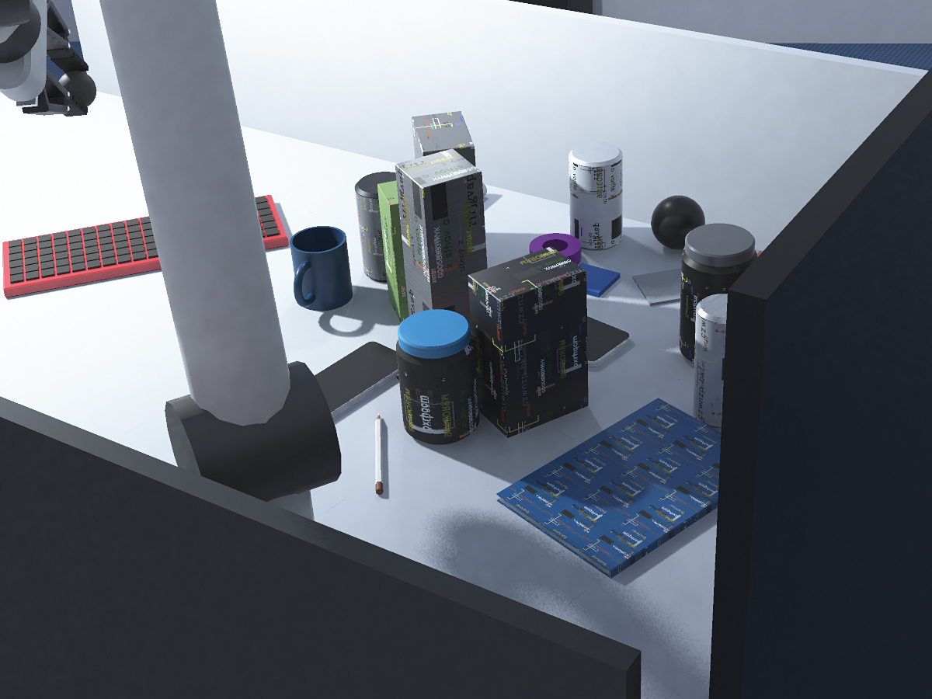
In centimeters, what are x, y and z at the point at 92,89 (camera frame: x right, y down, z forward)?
(-38.5, -26.8, 151.4)

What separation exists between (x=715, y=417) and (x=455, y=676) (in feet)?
1.96

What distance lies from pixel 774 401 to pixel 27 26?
86.5 centimetres

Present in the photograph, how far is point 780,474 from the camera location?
0.79m

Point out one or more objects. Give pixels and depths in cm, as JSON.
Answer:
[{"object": "pencil", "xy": [379, 455], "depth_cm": 149.6}, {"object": "mug", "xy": [321, 268], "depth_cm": 172.1}]

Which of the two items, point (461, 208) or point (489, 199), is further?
point (489, 199)

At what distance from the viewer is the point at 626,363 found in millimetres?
1622

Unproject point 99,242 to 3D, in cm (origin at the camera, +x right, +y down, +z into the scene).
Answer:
(-47.6, -13.8, 190.1)

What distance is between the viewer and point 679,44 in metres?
1.99

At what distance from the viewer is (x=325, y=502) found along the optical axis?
1449 millimetres

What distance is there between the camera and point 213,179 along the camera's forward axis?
1.09m

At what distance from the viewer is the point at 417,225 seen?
157.3cm

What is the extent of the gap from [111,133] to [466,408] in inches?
38.56

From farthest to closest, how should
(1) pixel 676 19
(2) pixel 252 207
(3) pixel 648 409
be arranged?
(1) pixel 676 19 → (3) pixel 648 409 → (2) pixel 252 207

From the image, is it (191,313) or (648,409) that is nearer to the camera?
(191,313)

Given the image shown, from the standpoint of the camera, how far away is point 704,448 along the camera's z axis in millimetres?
1471

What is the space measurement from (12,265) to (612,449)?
0.84 m

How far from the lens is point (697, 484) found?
142.4cm
